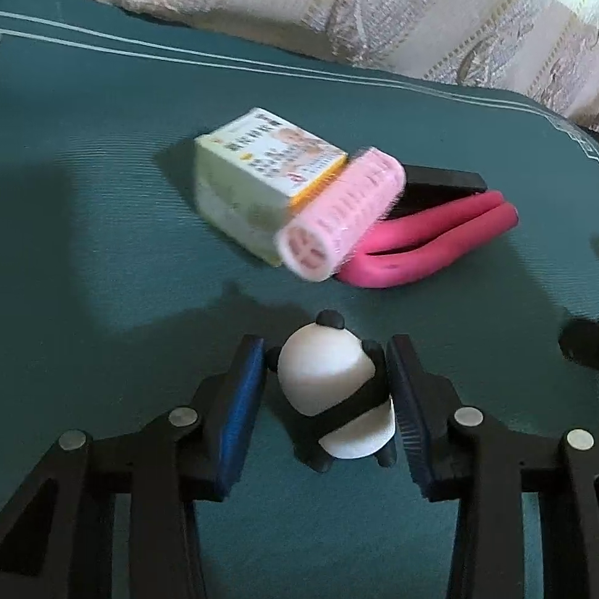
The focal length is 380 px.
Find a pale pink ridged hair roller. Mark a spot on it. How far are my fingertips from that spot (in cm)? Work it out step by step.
Where the fingertips would meet: at (324, 344), depth ≈ 13.1 cm
Pale pink ridged hair roller: at (339, 217), depth ≈ 14.1 cm
Ahead = object depth - fingertip depth = 14.1 - 13.1 = 1.0 cm
Right of the fingertips ≈ 0.6 cm
Down from the fingertips ≈ -4.5 cm
Total distance = √(ahead² + right² + down²) = √(1.0² + 0.6² + (-4.5)²) = 4.6 cm
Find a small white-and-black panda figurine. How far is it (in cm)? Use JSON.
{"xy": [335, 399], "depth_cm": 10.5}
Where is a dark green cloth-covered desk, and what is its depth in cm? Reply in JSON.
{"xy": [12, 244], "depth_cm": 13.8}
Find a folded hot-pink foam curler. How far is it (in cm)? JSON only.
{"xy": [435, 247], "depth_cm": 18.6}
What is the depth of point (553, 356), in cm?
17.6
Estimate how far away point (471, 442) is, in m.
0.07
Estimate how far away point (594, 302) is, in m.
0.21
